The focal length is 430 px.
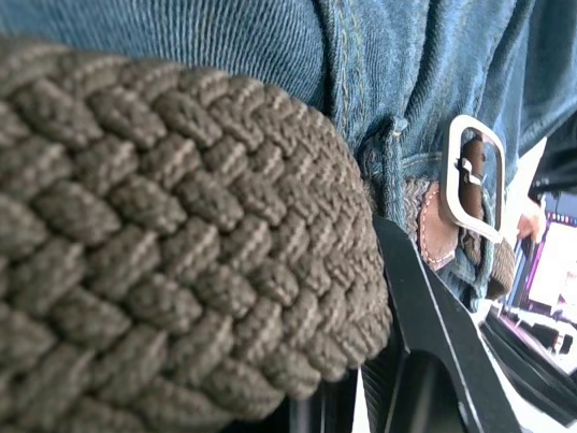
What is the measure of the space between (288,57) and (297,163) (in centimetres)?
3.1

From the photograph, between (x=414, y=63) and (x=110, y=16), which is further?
(x=414, y=63)

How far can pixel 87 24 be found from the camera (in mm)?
64

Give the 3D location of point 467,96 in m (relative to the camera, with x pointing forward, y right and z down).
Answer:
(0.139, 0.059, -0.040)

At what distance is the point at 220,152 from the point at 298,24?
0.040 m

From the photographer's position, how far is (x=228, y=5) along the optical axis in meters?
0.073

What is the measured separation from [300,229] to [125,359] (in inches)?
1.01

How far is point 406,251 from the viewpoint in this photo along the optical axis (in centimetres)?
7.4

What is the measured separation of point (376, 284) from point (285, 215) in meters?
0.018

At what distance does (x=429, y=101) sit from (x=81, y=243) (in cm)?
10.8

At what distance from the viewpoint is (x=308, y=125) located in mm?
63

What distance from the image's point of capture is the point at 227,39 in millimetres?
74

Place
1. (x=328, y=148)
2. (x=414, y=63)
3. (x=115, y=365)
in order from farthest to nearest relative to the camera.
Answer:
(x=414, y=63)
(x=328, y=148)
(x=115, y=365)

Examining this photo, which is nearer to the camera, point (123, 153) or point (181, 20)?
point (123, 153)

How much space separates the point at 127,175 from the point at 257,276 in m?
0.019

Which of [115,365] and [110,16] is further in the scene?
[110,16]

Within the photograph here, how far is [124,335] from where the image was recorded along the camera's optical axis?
0.147 ft

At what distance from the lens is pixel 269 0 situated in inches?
2.95

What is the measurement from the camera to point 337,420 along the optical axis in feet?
0.220

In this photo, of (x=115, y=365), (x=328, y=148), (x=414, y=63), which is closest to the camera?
(x=115, y=365)

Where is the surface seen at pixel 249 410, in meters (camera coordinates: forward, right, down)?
(0.050, -0.005, 0.023)

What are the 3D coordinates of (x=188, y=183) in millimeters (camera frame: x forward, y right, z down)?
(51, -12, -4)

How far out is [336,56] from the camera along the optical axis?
8.5 cm
